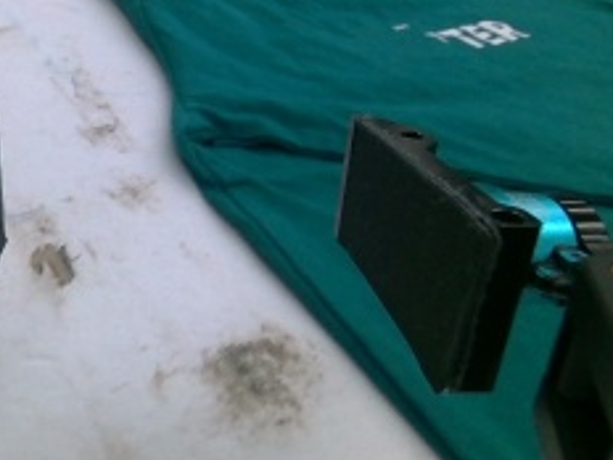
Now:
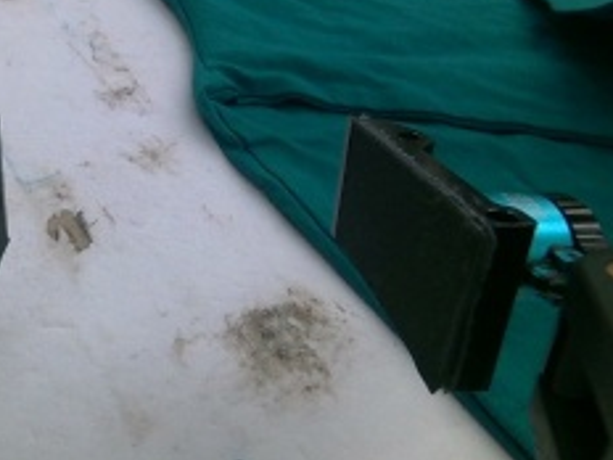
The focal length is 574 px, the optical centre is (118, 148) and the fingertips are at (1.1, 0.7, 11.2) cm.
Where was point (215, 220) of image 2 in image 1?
[193, 258]
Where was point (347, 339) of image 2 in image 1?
[317, 375]
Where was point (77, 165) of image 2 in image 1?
[60, 200]
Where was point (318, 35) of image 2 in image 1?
[290, 81]
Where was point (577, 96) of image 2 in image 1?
[525, 147]
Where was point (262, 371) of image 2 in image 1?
[238, 405]
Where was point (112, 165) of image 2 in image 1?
[94, 200]
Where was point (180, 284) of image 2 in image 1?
[160, 319]
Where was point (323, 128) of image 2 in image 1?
[294, 170]
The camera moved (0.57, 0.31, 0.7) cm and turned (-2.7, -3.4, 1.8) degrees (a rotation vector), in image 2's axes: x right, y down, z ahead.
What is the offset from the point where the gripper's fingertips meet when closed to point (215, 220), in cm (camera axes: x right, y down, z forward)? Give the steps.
Same point in image 1: (193, 258)
Lens distortion: small
Without the rotation = (193, 258) rotated by (2.7, 3.4, -1.8) degrees = (230, 228)
Parallax in x = 230 − 215 = 15 px
Pixels from centre = 230 − 118 = 112 px
Depth = (focal length × move right − pixels from centre × move ahead) ÷ parallax = (574 × 0.57 − 112 × 0.7) ÷ 15 = (327.18 − 78.4) ÷ 15 = 248.78 ÷ 15 = 16.6 cm
Right of the camera = (x − centre x) × depth ÷ focal length = (215 − 118) × 16.6 ÷ 574 = 2.8 cm
Down from the camera = (y − centre y) × depth ÷ focal length = (220 − 148) × 16.6 ÷ 574 = 2.1 cm
From the fingertips = (right, down, depth) − fingertips = (2.8, 2.1, 16.6) − (1.1, 0.7, 11.2) = (1.7, 1.4, 5.4) cm
Would closing now pinch that exact spot? no
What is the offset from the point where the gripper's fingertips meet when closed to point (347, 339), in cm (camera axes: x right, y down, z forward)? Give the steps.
Same point in image 1: (317, 375)
Lens distortion: small
Without the rotation = (317, 375) rotated by (2.7, 3.4, -1.8) degrees = (359, 342)
Parallax in x = 359 − 347 = 12 px
Pixels from centre = 359 − 118 = 241 px
Depth = (focal length × move right − pixels from centre × move ahead) ÷ parallax = (574 × 0.57 − 241 × 0.7) ÷ 12 = (327.18 − 168.7) ÷ 12 = 158.48 ÷ 12 = 13.2 cm
Right of the camera = (x − centre x) × depth ÷ focal length = (347 − 118) × 13.2 ÷ 574 = 5.3 cm
Down from the camera = (y − centre y) × depth ÷ focal length = (339 − 148) × 13.2 ÷ 574 = 4.4 cm
From the fingertips = (right, down, depth) − fingertips = (5.3, 4.4, 13.2) − (1.1, 0.7, 11.2) = (4.2, 3.7, 2.0) cm
Would closing now pinch that exact spot? no
